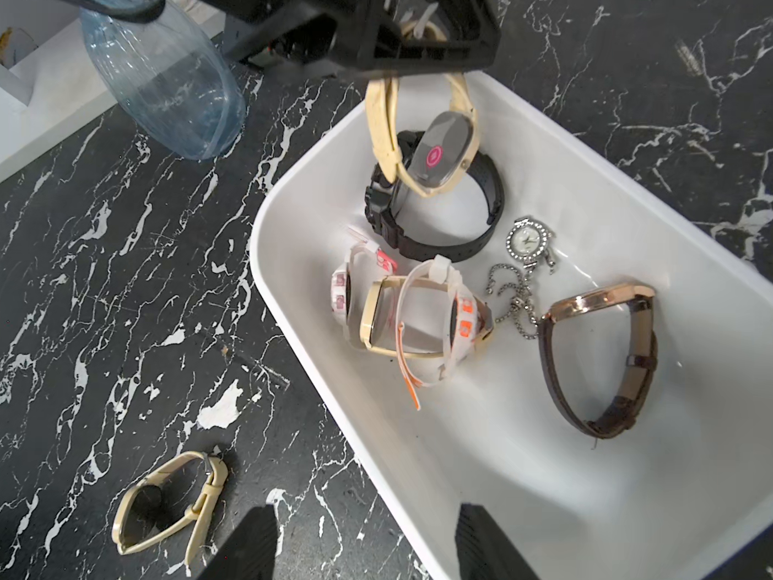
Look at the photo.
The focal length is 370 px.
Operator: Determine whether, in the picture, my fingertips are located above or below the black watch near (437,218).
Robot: below
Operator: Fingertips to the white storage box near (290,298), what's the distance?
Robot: 14.2cm
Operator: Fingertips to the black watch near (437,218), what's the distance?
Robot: 20.1cm
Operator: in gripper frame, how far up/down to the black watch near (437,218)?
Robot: 2.7cm up
